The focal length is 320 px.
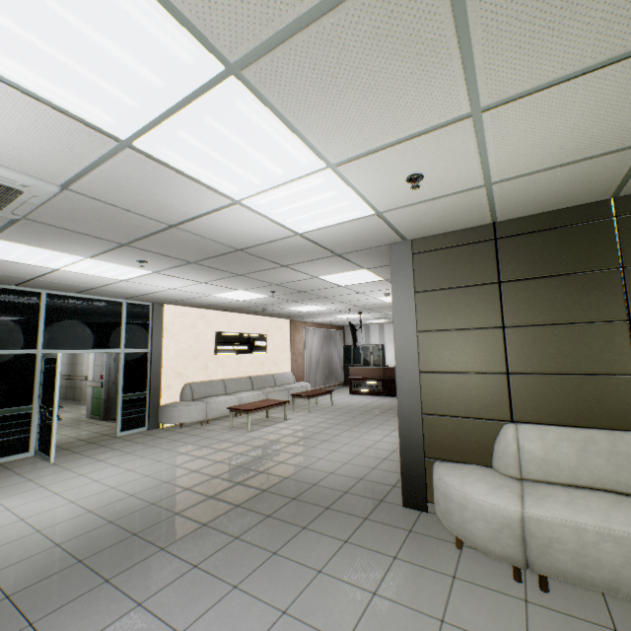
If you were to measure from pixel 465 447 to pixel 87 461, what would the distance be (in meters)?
6.33

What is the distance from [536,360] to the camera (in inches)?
129

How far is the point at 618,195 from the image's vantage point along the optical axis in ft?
9.82

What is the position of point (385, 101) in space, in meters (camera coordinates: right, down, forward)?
(0.40, -1.22, 1.79)

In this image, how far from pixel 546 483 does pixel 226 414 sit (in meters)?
7.86

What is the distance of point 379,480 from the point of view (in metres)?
4.60

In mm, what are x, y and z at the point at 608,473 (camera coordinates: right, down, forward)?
(2531, 1366, 2723)

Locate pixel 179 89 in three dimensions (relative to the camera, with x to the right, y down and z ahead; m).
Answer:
(-0.72, -1.21, 1.68)

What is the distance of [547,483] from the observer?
2945 mm

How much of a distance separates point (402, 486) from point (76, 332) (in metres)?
7.27

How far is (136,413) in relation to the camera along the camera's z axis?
791 centimetres

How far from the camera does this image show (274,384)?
11.9 m

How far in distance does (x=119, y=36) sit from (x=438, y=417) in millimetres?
4086

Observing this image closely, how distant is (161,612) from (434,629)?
1954mm

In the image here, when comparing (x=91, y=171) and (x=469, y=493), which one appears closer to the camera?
(x=91, y=171)

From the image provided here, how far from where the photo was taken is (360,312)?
11383 mm

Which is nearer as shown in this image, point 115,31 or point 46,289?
point 115,31

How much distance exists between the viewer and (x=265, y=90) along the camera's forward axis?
1.70 m

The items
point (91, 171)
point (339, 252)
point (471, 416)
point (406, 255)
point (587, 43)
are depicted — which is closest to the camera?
point (587, 43)

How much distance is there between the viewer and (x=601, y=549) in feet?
7.39

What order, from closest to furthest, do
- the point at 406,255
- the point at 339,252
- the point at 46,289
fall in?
the point at 406,255 < the point at 339,252 < the point at 46,289

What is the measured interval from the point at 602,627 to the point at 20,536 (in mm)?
5236
